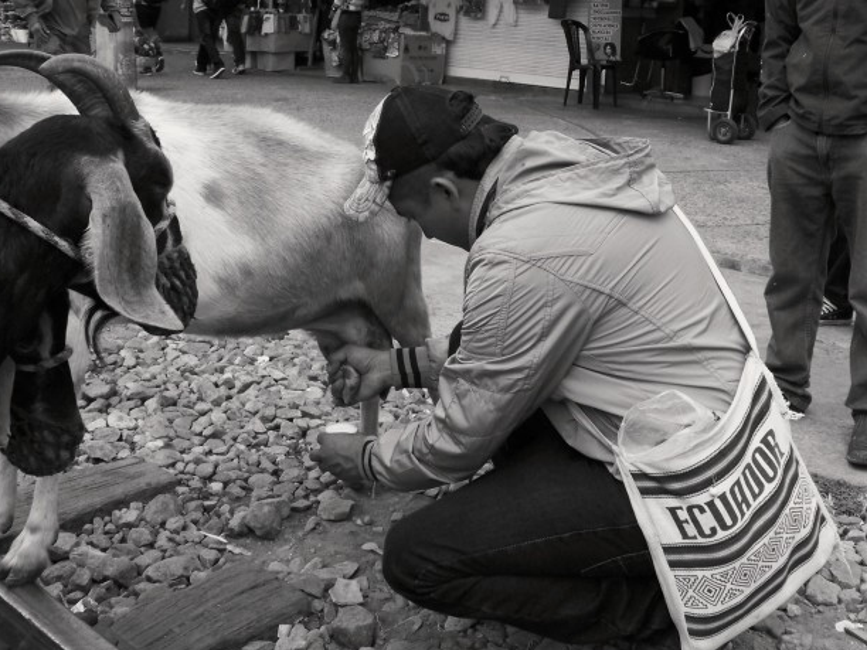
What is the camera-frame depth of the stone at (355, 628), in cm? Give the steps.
Edges: (328, 628), (377, 628)
Actual span across the line of sight ≈ 12.9 cm
Apparent span = 377 − 328 = 49 px
Focal length ≈ 1100 px
Depth = focal length × actual span / apparent span = 1100 × 12.9 / 49 = 289.6 cm
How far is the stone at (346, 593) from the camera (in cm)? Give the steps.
Edges: (328, 593), (363, 593)
Actual span across the line of sight ≈ 9.7 cm
Apparent span = 363 − 328 = 35 px
Depth = focal length × actual span / apparent span = 1100 × 9.7 / 35 = 304.9 cm
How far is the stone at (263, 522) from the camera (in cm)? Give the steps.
Edges: (264, 499), (264, 539)
Actual span across the line of sight ≈ 12.6 cm
Apparent span = 539 − 499 = 40 px
Depth = focal length × actual span / apparent span = 1100 × 12.6 / 40 = 346.5 cm
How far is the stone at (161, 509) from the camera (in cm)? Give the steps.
Edges: (143, 520), (178, 498)
Actual span across the line of sight ≈ 13.1 cm
Apparent span = √((178 − 143)² + (520 − 498)²) = 41 px
Depth = focal length × actual span / apparent span = 1100 × 13.1 / 41 = 351.5 cm
